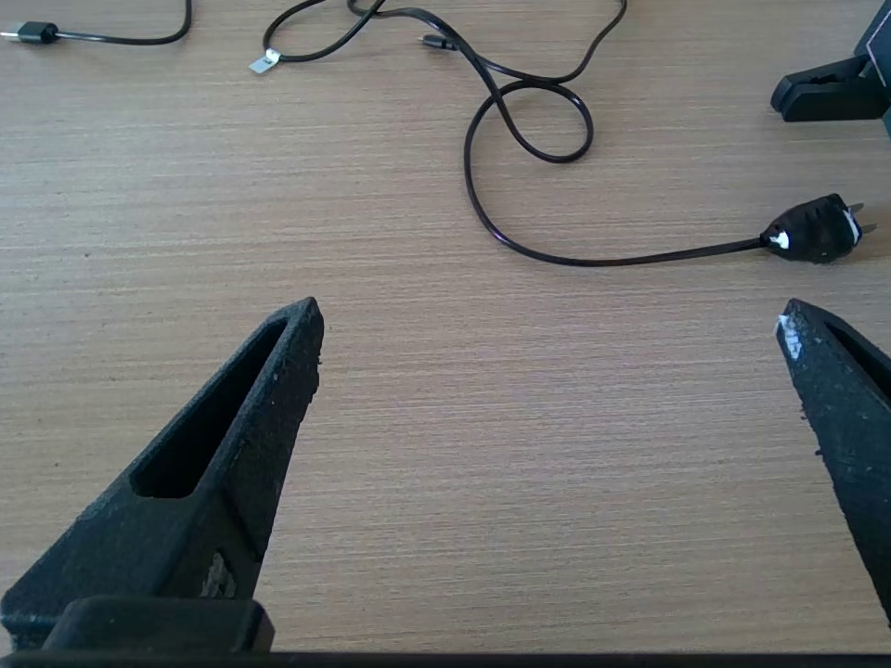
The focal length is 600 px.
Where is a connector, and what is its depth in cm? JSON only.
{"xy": [33, 33], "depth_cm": 34.2}
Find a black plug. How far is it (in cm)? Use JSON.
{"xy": [813, 235], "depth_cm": 28.3}
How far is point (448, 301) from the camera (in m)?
0.280
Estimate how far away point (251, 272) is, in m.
0.285
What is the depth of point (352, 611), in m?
0.226
